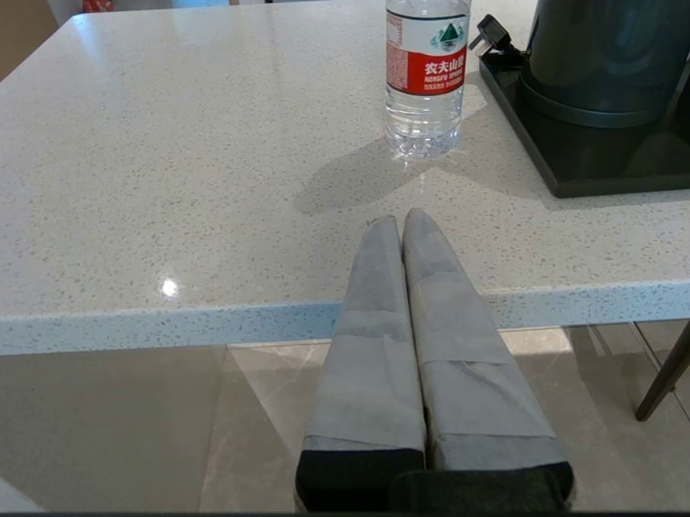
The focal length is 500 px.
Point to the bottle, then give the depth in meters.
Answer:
(427, 62), 0.372 meters

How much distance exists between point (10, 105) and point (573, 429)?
1.231 metres

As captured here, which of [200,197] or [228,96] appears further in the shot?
[228,96]

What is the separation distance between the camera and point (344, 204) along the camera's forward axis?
0.395 meters

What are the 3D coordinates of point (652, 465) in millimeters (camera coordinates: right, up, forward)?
(688, -463, 1087)

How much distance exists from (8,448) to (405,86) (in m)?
0.531

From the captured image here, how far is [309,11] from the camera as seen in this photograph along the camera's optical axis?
28.83 inches

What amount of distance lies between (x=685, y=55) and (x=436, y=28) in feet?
0.749

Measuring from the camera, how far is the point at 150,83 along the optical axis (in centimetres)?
57.7

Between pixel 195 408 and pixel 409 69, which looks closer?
pixel 409 69

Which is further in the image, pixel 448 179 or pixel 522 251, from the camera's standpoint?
pixel 448 179

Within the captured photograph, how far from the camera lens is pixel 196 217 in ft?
1.293

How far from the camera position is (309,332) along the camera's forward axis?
0.338 m

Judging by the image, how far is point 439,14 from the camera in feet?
1.148

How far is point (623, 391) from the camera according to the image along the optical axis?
1.218 m

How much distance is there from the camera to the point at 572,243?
349 mm

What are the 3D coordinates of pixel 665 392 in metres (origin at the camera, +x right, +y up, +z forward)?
(0.726, -0.304, 1.102)

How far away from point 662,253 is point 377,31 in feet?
1.547
